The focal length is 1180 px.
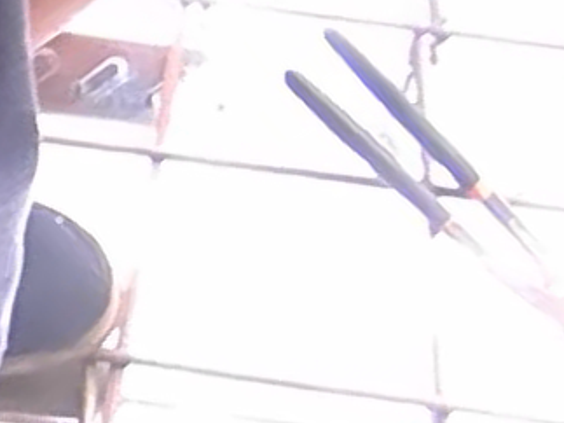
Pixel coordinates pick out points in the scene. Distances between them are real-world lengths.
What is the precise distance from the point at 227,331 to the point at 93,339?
0.187 metres

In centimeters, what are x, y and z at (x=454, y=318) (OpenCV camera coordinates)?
(9.3, 5.9, 66.3)

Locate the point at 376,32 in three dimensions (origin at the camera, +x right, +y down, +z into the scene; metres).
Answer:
(0.059, -0.115, 0.780)

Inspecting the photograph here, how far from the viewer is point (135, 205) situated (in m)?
0.669

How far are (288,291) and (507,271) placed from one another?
0.121m

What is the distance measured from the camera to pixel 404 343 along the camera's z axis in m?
0.678

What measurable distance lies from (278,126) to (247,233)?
9.2cm

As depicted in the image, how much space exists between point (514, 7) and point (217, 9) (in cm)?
20.1

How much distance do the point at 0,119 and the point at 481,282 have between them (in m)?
0.425

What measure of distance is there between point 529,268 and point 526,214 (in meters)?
0.032

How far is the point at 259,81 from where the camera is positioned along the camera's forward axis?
74.7 centimetres

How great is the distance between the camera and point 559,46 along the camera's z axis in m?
0.795

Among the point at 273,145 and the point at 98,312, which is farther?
the point at 273,145

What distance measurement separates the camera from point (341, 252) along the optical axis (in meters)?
0.669

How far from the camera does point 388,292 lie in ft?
2.192

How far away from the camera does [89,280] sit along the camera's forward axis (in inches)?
20.92

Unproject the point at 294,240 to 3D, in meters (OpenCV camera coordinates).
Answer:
(0.006, 0.016, 0.677)

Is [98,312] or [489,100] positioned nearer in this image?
[98,312]

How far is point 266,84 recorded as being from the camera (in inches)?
29.31

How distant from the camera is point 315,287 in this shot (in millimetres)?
683
